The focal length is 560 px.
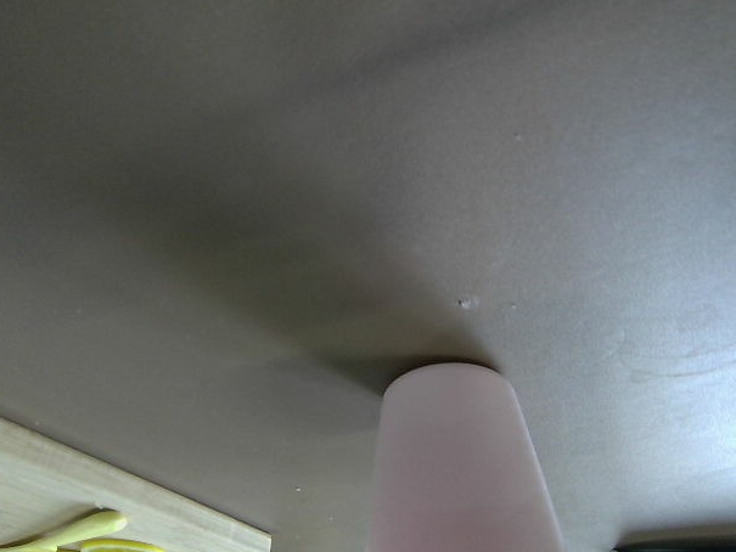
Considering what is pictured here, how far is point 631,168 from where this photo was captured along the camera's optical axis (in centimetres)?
15.2

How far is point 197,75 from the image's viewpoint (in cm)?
13.3

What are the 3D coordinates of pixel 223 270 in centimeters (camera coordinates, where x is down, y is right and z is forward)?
(-0.2, -4.9, 19.0)

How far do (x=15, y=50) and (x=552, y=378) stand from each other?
219 millimetres

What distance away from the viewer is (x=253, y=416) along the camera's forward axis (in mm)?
277

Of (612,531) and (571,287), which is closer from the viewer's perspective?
(571,287)

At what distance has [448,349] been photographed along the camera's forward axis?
226 mm

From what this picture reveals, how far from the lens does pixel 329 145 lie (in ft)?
0.487

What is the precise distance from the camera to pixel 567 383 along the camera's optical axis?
0.245 m

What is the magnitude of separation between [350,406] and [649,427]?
0.490ft

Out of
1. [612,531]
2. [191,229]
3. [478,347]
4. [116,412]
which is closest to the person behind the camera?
[191,229]

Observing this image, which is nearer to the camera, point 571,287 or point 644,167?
point 644,167

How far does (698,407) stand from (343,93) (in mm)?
230

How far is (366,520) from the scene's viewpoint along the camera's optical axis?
0.408 m

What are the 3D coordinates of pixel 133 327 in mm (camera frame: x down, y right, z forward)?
(20, -90, 218)

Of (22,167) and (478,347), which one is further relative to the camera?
(478,347)

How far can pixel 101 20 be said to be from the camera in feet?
0.404

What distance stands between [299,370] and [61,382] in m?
0.108

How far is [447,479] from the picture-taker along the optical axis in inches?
6.99

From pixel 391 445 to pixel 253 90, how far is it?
0.429ft

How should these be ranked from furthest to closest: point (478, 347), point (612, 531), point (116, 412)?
point (612, 531) > point (116, 412) > point (478, 347)

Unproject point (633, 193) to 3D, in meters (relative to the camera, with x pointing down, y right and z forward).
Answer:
(-0.023, 0.076, 0.159)

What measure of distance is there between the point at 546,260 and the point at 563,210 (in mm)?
22
